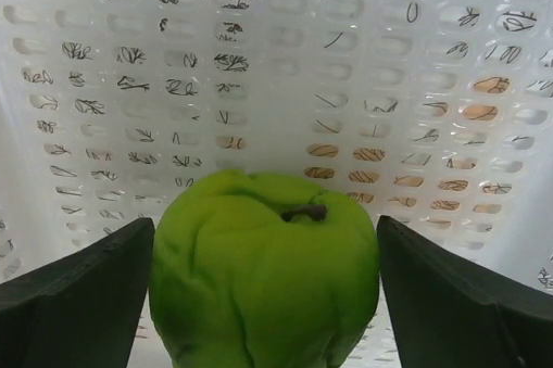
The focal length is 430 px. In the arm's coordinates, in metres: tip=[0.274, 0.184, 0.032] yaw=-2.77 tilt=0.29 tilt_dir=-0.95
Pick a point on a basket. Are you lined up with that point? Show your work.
Basket: pixel (248, 39)
Going straight down, the gripper lands at: (264, 228)
Gap right in the image ~ -0.006 m
Gap up in the image ~ 0.062 m
Image right, in the arm's axes = (cos(yaw), sin(yaw)) = (cos(-2.77), sin(-2.77)) = (-0.932, -0.363)
Image up, in the arm's axes = (-sin(yaw), cos(yaw)) = (0.363, -0.932)
Move = gap right * image right + gap up * image up = -0.006 * (-0.932, -0.363) + 0.062 * (0.363, -0.932) = (0.028, -0.056) m
New position = tip + move = (0.274, 0.184) + (0.028, -0.056) = (0.302, 0.128) m
Distance to move = sqrt(0.028**2 + (-0.056)**2) = 0.063 m
Lined up (within 0.02 m)? 0.063 >= 0.02, so no
